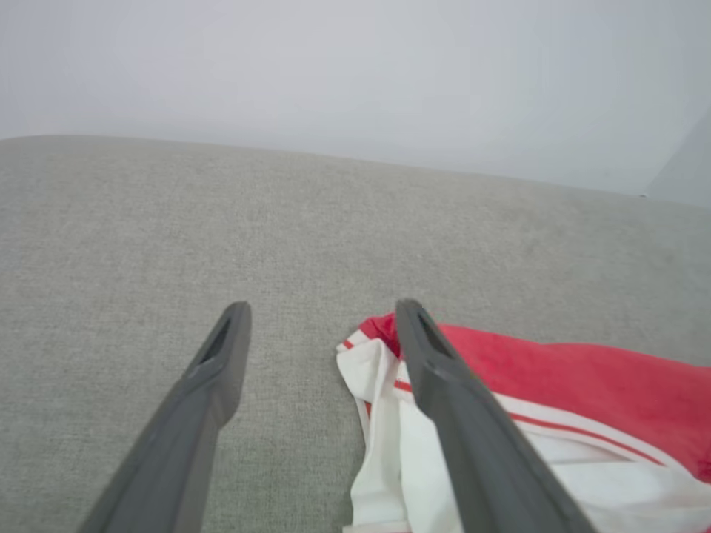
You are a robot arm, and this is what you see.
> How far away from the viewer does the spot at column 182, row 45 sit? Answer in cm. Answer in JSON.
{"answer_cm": 41.6}
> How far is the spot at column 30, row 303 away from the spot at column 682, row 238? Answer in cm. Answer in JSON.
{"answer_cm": 58.4}
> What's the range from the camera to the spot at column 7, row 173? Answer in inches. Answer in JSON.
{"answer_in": 11.6}
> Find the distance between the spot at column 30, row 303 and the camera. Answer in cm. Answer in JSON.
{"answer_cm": 20.6}
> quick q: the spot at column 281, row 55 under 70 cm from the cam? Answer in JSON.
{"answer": true}
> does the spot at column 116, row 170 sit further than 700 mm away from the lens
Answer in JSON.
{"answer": false}
